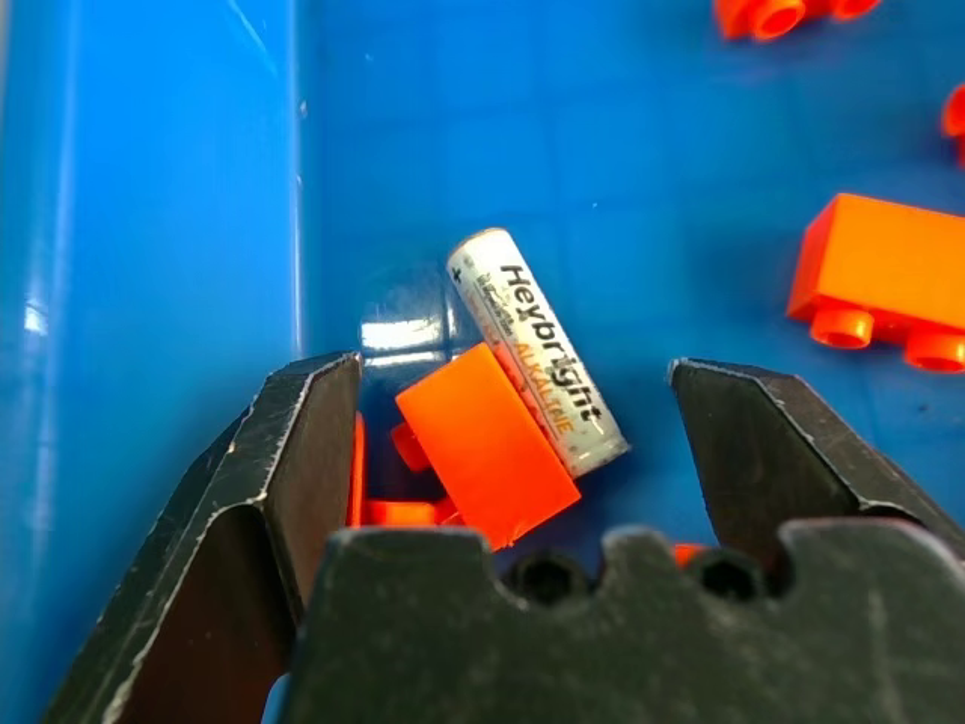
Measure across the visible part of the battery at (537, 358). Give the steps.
Real size ≈ 5.3 cm
Edges: (470, 238), (599, 467)
Size in pixels = √((599 - 470)² + (467 - 238)²) = 263 px
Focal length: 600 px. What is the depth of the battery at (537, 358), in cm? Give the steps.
Depth = focal length · real size / size in pixels = 600 · 5.3 / 263 = 12.1 cm
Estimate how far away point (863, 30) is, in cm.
13.2
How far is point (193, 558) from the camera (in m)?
0.055
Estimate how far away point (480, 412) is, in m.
0.109
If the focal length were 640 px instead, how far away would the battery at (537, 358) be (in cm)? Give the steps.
Depth = focal length · real size / size in pixels = 640 · 5.3 / 263 = 12.9 cm
